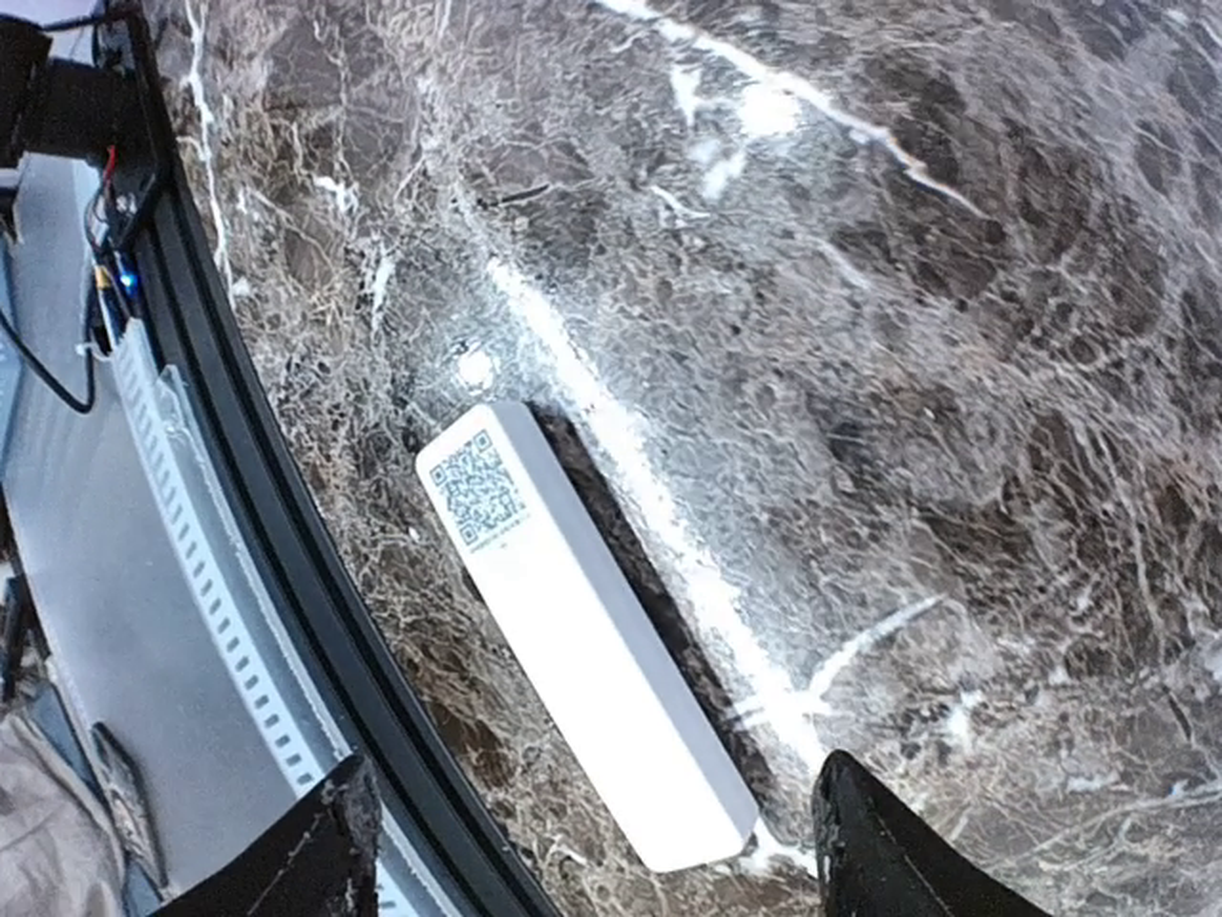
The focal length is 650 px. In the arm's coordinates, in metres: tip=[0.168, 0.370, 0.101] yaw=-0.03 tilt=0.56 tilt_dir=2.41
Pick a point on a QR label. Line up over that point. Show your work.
QR label: at (478, 488)
Going straight down, the gripper lands at: (737, 618)
Error right in the image ≈ -0.070 m
Error up in the image ≈ 0.035 m
Image right, in the arm's axes = (cos(yaw), sin(yaw)) = (cos(-0.03), sin(-0.03)) = (1.000, -0.030)
Image up, in the arm's axes = (-sin(yaw), cos(yaw)) = (0.030, 1.000)
Move = error right × image right + error up × image up = -0.070 × (1.000, -0.030) + 0.035 × (0.030, 1.000) = (-0.069, 0.037) m
Goal = tip + move = (0.168, 0.370) + (-0.069, 0.037) = (0.099, 0.407) m
Distance to move = √((-0.069)² + 0.037²) = 0.078 m
Lined up before moving (within 0.02 m)? 0.078 ≥ 0.02, so no
